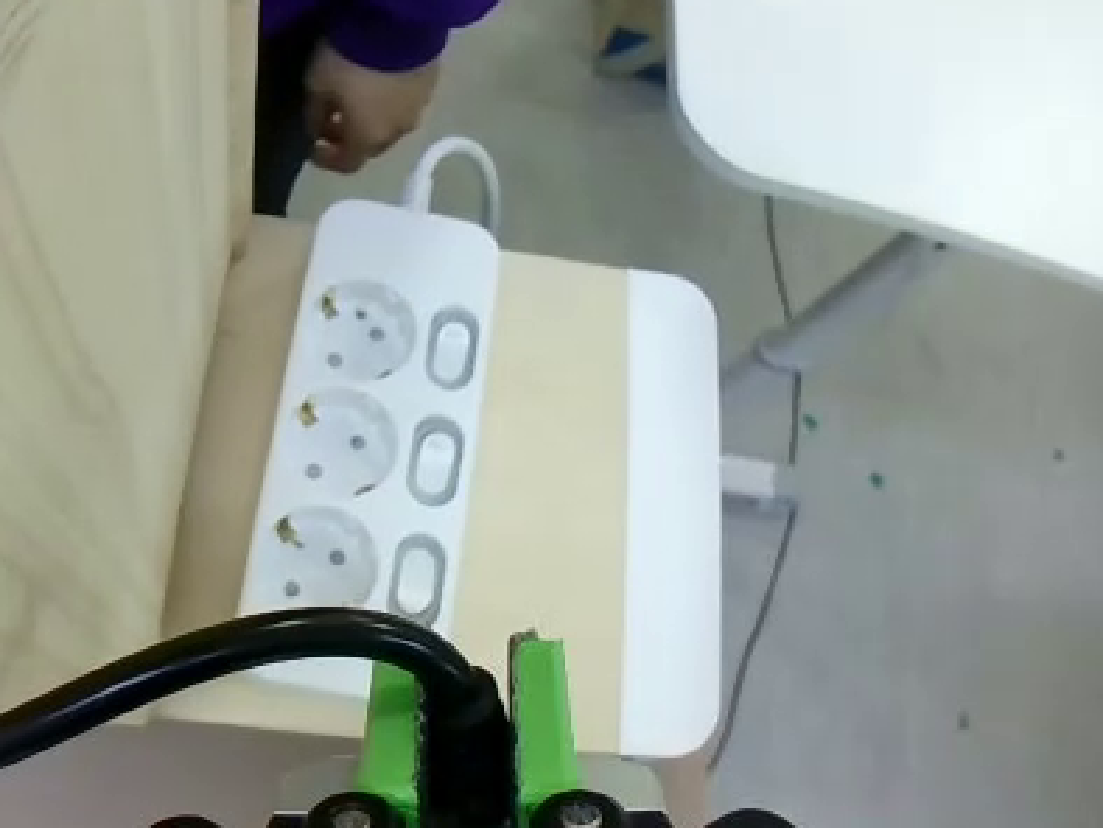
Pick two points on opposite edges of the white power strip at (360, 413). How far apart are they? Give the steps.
Real size ≈ 7.1 cm
Opposite edges: (278, 402), (477, 431)
Apparent size = sqrt((477 - 278)^2 + (431 - 402)^2) = 201 px
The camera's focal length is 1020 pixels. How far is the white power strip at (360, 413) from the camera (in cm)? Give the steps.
Distance = focal length * real size / apparent size = 1020 * 7.1 / 201 = 36.0 cm
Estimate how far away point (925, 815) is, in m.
1.37
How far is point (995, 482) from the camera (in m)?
1.57
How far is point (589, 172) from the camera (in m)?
1.61
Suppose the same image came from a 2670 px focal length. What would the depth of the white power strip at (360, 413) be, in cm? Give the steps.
Distance = focal length * real size / apparent size = 2670 * 7.1 / 201 = 94.3 cm
